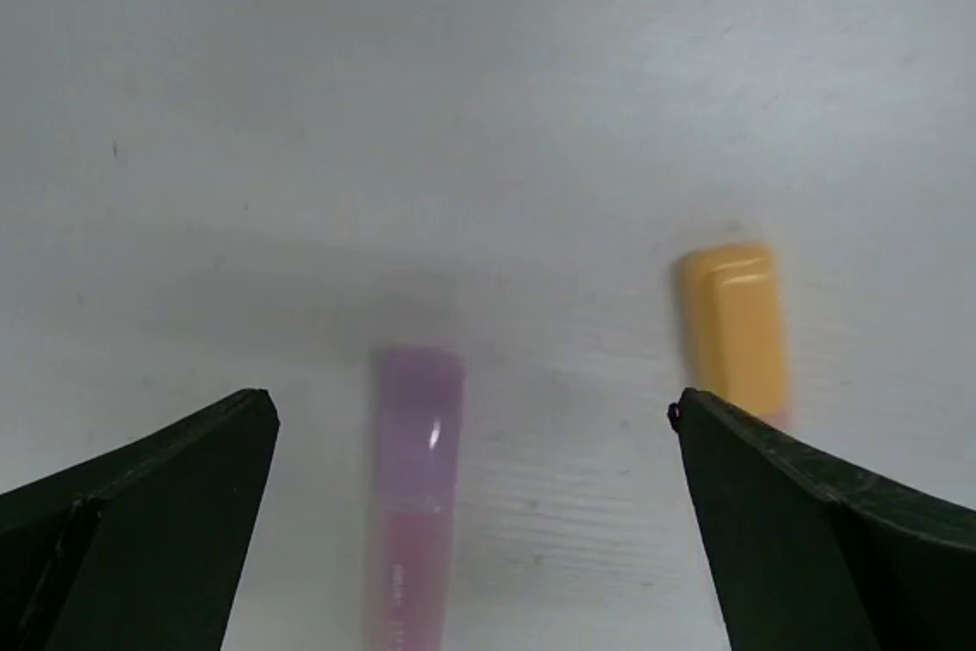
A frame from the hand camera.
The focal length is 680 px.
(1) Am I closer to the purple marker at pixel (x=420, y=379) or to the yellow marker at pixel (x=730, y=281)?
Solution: purple marker
